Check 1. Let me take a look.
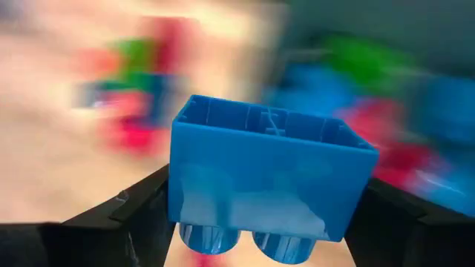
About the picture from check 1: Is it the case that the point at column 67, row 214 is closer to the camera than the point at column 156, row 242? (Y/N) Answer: N.
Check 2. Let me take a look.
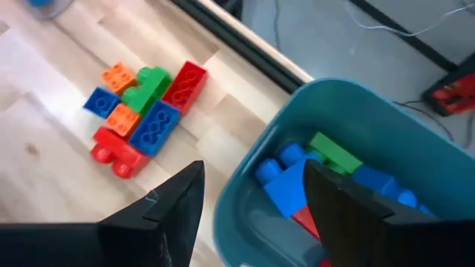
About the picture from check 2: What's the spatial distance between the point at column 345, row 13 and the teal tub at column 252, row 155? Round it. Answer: 148 cm.
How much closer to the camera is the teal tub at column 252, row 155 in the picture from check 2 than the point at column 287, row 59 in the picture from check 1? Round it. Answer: 8 cm.
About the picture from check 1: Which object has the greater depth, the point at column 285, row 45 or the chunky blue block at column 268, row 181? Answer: The point at column 285, row 45.
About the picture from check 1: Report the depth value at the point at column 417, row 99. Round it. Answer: 25 cm.
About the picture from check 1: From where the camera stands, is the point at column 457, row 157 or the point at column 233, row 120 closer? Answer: The point at column 233, row 120.
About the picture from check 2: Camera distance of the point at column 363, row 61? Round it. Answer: 129 cm.
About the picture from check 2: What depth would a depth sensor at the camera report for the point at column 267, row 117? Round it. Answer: 32 cm.
